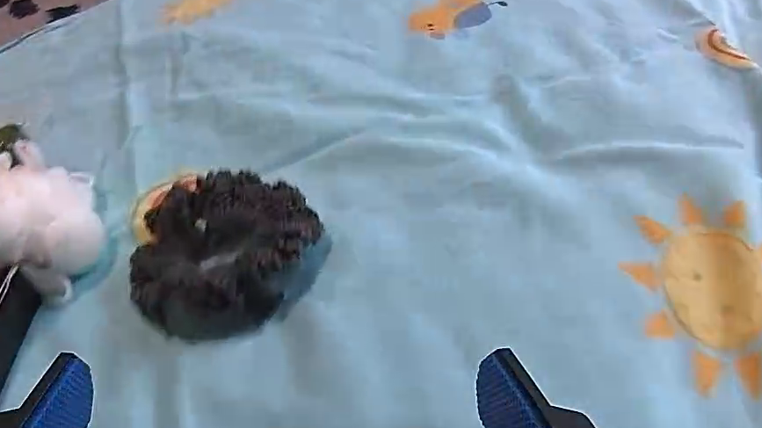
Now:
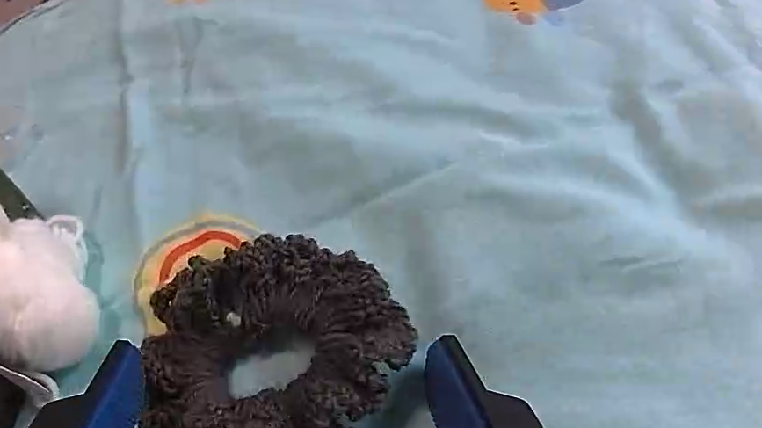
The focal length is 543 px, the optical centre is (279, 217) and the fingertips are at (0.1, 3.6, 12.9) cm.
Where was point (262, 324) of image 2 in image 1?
[220, 226]
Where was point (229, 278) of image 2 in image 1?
[199, 197]
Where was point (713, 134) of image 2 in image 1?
[574, 109]
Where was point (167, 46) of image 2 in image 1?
[159, 56]
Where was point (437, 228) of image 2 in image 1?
[348, 168]
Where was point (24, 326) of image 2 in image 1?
[50, 234]
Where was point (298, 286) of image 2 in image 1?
[245, 201]
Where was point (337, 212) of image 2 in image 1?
[280, 164]
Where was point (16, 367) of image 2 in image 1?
[41, 268]
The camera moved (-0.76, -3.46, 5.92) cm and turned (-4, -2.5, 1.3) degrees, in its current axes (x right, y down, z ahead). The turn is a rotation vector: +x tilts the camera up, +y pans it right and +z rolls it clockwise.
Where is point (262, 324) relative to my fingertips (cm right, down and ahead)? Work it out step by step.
Match in image 1: (220, 226)
Lens distortion: small
With the camera's turn undone = (220, 226) rotated by (4, 2.5, -1.3) degrees = (244, 189)
Disparity in y = 189 - 324 = -135 px
Pixels from centre = 189 - 217 = -28 px
Depth = (focal length * move down - pixels from centre * move ahead) / disparity = (543 * (-3.46) - (-28) * 5.92) / (-135) = (-1878.78 - (-165.76)) / (-135) = -1713.02 / (-135) = 12.7 cm
Right of the camera = (x - centre x) * depth / focal length = (262 - 279) * 12.7 / 543 = -0.4 cm
Down from the camera = (y - centre y) * depth / focal length = (324 - 217) * 12.7 / 543 = 2.5 cm
From the fingertips = (right, down, depth) - fingertips = (-0.4, 2.5, 12.7) - (0.1, 3.6, 12.9) = (-0.5, -1.1, -0.2) cm
Between the fingers? maybe
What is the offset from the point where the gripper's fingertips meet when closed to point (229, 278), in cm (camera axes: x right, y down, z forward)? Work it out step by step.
Match in image 1: (199, 197)
Lens distortion: small
With the camera's turn undone = (199, 197) rotated by (4, 2.5, -1.3) degrees = (222, 161)
Disparity in y = 161 - 278 = -117 px
Pixels from centre = 161 - 217 = -56 px
Depth = (focal length * move down - pixels from centre * move ahead) / disparity = (543 * (-3.46) - (-56) * 5.92) / (-117) = (-1878.78 - (-331.52)) / (-117) = -1547.26 / (-117) = 13.2 cm
Right of the camera = (x - centre x) * depth / focal length = (229 - 279) * 13.2 / 543 = -1.2 cm
Down from the camera = (y - centre y) * depth / focal length = (278 - 217) * 13.2 / 543 = 1.5 cm
From the fingertips = (right, down, depth) - fingertips = (-1.2, 1.5, 13.2) - (0.1, 3.6, 12.9) = (-1.3, -2.1, 0.3) cm
Between the fingers? no
